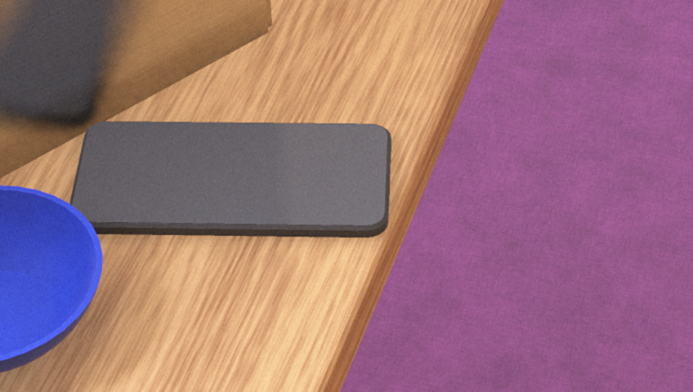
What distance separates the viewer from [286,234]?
87.3 centimetres

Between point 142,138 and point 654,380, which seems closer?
point 142,138

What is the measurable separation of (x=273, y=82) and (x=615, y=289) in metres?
1.003

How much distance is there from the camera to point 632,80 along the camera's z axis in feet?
6.982

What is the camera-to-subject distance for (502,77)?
2.138m

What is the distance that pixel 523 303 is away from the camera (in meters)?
1.882

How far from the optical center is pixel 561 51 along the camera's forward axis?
217.0cm

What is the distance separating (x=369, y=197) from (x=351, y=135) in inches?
1.82

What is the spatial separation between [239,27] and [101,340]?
218 millimetres

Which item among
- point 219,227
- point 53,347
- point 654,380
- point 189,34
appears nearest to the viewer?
point 53,347

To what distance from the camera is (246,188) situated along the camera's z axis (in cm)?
88.9

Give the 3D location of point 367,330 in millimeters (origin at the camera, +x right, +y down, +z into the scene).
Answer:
(22, 141, 1861)

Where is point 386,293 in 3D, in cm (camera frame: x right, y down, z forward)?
(4.3, 10.4, 189.7)

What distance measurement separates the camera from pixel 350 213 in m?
0.874

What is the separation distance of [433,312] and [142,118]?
0.972 metres

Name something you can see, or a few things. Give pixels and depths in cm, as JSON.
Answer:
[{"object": "phone", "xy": [234, 179], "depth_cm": 89.4}]

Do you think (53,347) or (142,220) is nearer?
(53,347)

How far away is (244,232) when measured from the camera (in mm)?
873
